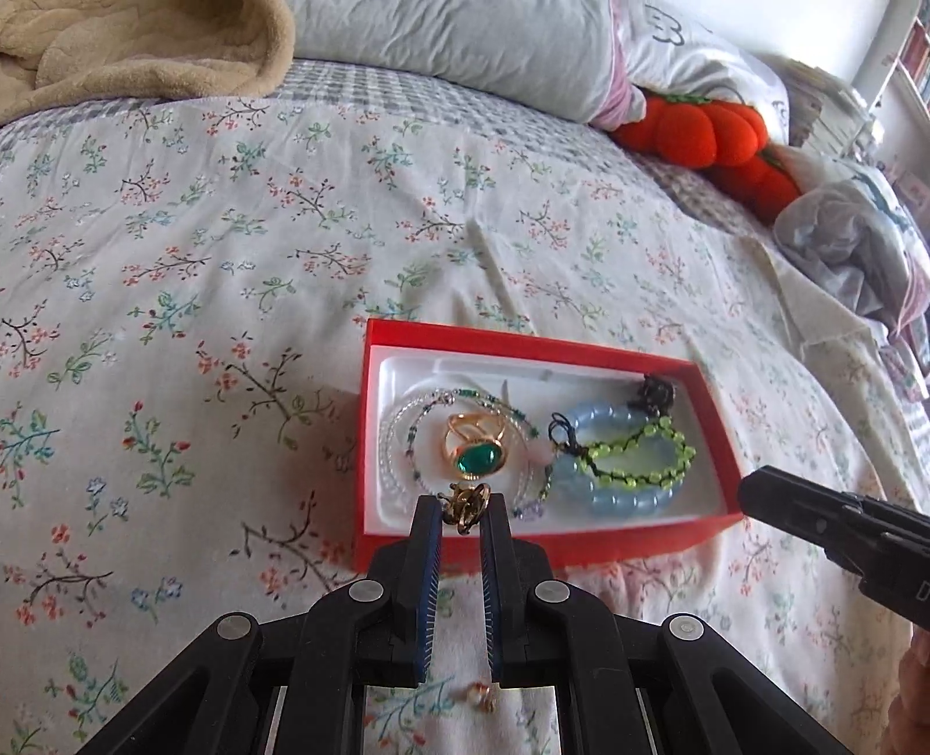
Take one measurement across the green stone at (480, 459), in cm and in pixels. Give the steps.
Physical size ≈ 1.9 cm
Edges: (457, 466), (503, 453)
Size in the image = √((503 - 457)² + (466 - 453)²) = 48 px
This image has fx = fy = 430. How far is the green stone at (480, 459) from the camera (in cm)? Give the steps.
Distance from the camera = focal length × physical size / size in the image = 430 × 1.9 / 48 = 17.0 cm
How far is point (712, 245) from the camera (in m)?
0.472
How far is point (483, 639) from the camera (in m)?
0.162
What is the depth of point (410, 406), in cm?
18.0
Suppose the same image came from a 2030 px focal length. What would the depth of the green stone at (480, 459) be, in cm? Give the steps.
Distance from the camera = focal length × physical size / size in the image = 2030 × 1.9 / 48 = 80.4 cm
